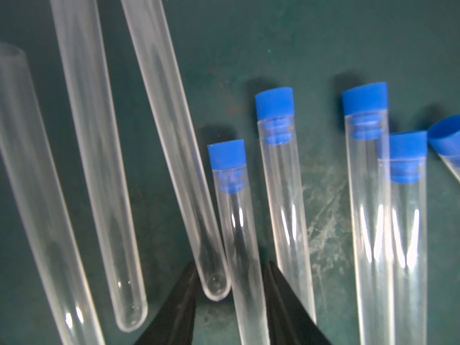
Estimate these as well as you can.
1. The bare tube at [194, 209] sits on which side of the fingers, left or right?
Left
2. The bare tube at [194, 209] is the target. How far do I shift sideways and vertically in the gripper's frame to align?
1.7 centimetres left / 3.4 centimetres up
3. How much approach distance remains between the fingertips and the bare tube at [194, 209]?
0.6 centimetres
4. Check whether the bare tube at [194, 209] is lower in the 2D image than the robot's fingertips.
No
